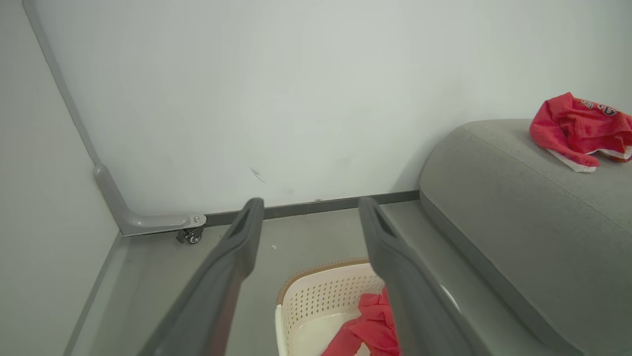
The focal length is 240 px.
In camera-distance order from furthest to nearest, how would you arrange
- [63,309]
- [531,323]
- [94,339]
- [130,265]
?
[130,265]
[531,323]
[94,339]
[63,309]

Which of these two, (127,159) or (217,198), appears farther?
(217,198)

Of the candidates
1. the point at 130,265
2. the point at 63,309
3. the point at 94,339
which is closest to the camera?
the point at 63,309

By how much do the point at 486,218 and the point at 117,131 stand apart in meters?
0.834

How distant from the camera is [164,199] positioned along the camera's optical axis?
23.92 inches

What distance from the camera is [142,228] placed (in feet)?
1.845

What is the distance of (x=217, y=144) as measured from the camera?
56.8 centimetres

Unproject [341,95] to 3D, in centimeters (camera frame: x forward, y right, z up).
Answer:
(58.2, 6.3, 18.2)

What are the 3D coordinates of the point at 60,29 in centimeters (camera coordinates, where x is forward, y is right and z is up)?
(37.2, -42.9, 23.8)

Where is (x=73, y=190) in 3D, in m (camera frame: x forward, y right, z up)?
(0.417, -0.443, -0.035)

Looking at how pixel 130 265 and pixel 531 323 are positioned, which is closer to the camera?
pixel 531 323

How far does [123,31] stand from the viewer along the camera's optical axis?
40.2cm

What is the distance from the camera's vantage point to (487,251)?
553 mm

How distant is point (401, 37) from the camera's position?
0.535 metres

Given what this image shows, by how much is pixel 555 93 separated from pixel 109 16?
120.6 cm

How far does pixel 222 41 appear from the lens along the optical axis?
0.454 metres

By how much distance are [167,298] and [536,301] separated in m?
0.772

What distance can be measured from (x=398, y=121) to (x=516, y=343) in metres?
0.583

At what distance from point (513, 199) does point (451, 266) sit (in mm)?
268

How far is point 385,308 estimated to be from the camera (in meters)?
0.424

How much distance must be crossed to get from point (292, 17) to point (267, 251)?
0.555 metres

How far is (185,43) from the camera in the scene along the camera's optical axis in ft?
1.441

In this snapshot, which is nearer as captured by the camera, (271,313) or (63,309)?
(63,309)
